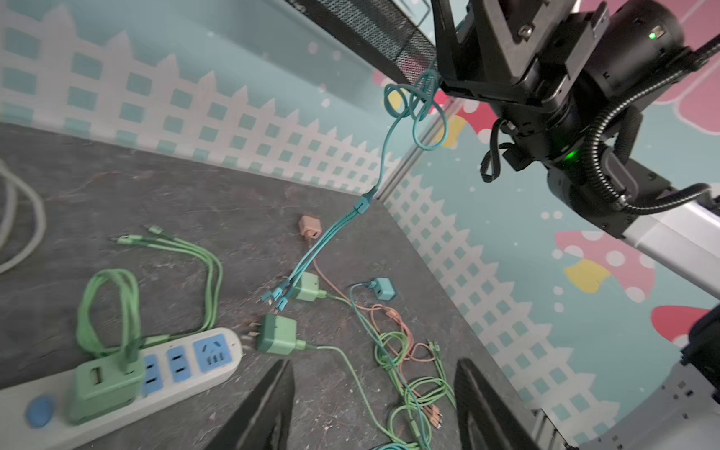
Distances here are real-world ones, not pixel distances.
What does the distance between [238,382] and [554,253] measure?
718 mm

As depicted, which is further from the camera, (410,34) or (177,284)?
(410,34)

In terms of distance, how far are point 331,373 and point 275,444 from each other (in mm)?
367

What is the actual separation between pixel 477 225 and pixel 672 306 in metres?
0.418

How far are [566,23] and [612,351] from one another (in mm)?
716

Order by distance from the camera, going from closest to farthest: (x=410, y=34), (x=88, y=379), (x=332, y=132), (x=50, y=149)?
(x=88, y=379), (x=50, y=149), (x=410, y=34), (x=332, y=132)

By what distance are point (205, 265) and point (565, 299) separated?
767 mm

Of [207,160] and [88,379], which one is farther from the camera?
[207,160]

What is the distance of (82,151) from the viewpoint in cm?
42.9

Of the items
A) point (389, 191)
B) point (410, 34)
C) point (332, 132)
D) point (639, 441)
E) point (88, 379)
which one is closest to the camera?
point (88, 379)

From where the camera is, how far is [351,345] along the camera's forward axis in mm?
477

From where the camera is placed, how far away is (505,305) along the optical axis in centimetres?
75.1

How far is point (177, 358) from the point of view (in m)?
0.299

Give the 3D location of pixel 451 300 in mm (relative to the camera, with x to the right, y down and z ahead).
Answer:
(282, 214, 856)

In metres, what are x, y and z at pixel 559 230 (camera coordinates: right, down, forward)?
(0.495, 0.012, 0.675)

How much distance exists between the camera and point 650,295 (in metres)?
0.562

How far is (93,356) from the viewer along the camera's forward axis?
0.944 ft

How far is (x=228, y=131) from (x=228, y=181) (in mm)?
104

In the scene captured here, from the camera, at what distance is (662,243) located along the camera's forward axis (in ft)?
0.796

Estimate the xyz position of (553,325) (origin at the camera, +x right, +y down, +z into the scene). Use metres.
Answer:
(0.477, 0.230, 0.676)

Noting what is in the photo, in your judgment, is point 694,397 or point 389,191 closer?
point 694,397

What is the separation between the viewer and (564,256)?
0.666 metres

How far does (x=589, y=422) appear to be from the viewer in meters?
0.622
